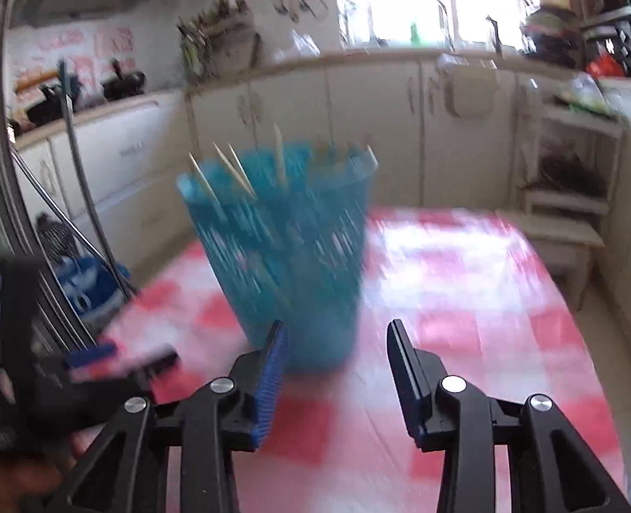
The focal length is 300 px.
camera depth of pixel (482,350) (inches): 8.5
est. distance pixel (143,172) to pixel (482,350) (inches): 54.2
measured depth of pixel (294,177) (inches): 9.8
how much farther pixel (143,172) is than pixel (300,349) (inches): 36.5
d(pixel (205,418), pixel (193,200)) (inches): 4.9
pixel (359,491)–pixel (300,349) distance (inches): 4.3
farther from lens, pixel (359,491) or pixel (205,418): pixel (359,491)
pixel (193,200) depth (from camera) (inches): 6.1
